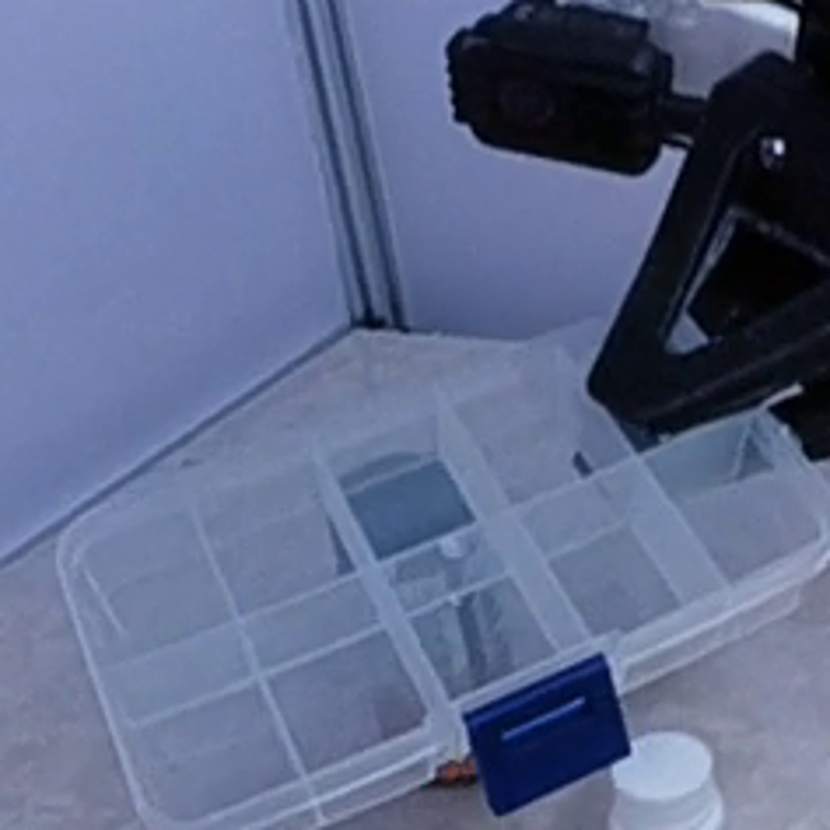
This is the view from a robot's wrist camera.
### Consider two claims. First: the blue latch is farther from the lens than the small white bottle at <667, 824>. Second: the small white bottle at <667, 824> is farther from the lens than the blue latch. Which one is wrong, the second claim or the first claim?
the first claim

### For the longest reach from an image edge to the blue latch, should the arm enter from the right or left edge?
left

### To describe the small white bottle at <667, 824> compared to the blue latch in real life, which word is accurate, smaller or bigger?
bigger

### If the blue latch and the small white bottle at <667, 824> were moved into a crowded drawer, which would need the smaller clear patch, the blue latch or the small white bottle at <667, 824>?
the blue latch

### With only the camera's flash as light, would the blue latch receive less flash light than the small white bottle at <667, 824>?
no

